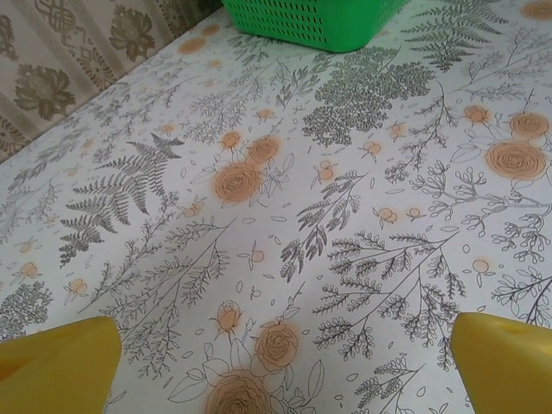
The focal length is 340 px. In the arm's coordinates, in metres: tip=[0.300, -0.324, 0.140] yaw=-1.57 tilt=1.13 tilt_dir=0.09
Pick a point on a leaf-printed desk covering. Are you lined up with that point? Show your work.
Leaf-printed desk covering: pixel (285, 216)
Spot straight below the gripper: (327, 399)
Gap right in the picture ~ -0.021 m
Gap up in the picture ~ 0.127 m
Picture right, in the arm's axes = (cos(yaw), sin(yaw)) = (cos(-1.57), sin(-1.57)) = (0.001, -1.000)
Picture up, in the arm's axes = (-sin(yaw), cos(yaw)) = (1.000, 0.001)
Move = gap right * picture right + gap up * picture up = -0.021 * (0.001, -1.000) + 0.127 * (1.000, 0.001) = (0.127, 0.021) m
Target = tip + move = (0.300, -0.324) + (0.127, 0.021) = (0.427, -0.303) m
Length of the move = sqrt(0.127**2 + 0.021**2) = 0.129 m
Lined up (within 0.02 m)? 0.129 >= 0.02, so no
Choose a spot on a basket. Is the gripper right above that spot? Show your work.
Basket: pixel (340, 26)
Spot straight below the gripper: (327, 399)
Gap right in the picture ~ 0.048 m
Gap up in the picture ~ 0.320 m
Picture right, in the arm's axes = (cos(yaw), sin(yaw)) = (cos(-1.57), sin(-1.57)) = (0.001, -1.000)
Picture up, in the arm's axes = (-sin(yaw), cos(yaw)) = (1.000, 0.001)
Move = gap right * picture right + gap up * picture up = 0.048 * (0.001, -1.000) + 0.320 * (1.000, 0.001) = (0.320, -0.048) m
Target = tip + move = (0.300, -0.324) + (0.320, -0.048) = (0.620, -0.372) m
Length of the move = sqrt(0.320**2 + (-0.048)**2) = 0.324 m
Lined up (within 0.02 m)? 0.324 >= 0.02, so no
